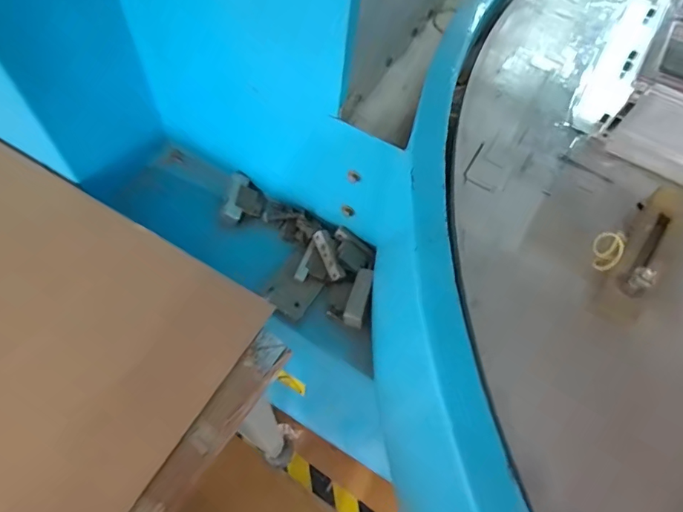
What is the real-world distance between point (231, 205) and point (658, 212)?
17.71 inches

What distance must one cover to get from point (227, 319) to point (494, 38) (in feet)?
1.558

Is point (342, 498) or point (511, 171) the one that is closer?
point (511, 171)

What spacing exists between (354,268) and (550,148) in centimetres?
24.5

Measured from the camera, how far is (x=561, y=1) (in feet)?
1.750

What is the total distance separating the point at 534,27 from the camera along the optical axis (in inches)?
19.88

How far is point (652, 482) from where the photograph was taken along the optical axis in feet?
0.953

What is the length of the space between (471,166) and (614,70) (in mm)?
211

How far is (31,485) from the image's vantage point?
53.8 cm

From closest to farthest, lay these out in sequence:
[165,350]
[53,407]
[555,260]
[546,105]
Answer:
[555,260], [546,105], [53,407], [165,350]

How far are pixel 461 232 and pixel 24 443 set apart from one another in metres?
0.529

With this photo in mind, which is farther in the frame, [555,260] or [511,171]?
[511,171]

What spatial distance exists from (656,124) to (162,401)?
0.643 meters

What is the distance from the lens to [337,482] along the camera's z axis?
3.557ft

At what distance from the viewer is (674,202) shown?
392 mm

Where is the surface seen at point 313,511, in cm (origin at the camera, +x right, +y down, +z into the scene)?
(-6.6, 59.2, 106.0)

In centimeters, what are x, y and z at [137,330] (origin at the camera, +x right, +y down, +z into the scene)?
(-24.3, 8.9, 53.9)

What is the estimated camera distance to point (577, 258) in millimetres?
364

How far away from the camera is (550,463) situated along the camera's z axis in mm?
296

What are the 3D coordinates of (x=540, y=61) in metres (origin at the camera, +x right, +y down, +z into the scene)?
(0.205, -0.200, 0.478)

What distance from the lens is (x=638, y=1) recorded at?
0.537 meters

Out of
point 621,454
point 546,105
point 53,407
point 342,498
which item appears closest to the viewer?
point 621,454

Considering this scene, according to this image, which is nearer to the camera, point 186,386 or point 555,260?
point 555,260
